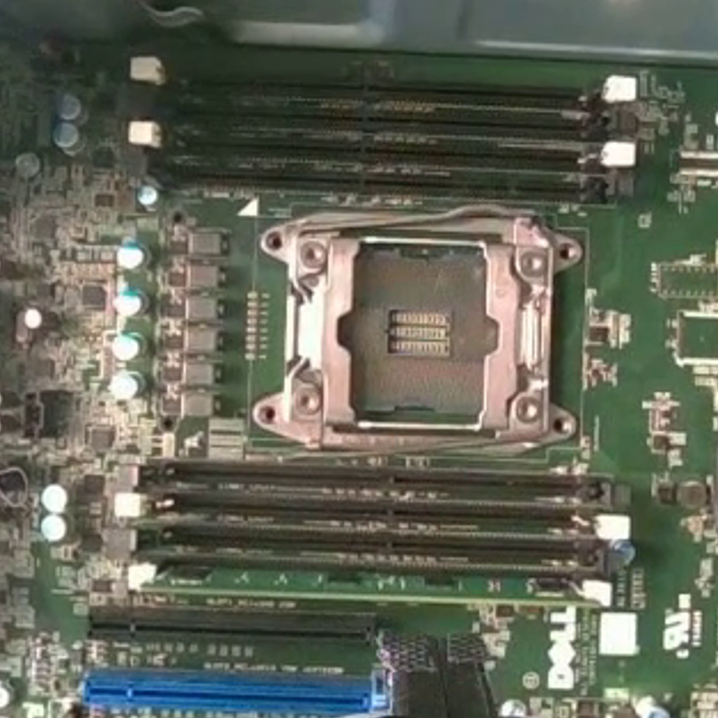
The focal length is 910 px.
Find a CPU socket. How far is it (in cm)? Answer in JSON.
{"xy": [418, 313], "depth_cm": 29.1}
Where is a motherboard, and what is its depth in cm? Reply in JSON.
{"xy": [361, 352], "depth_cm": 29.0}
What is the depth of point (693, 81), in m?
0.30
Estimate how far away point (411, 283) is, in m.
0.29
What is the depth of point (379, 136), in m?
0.29
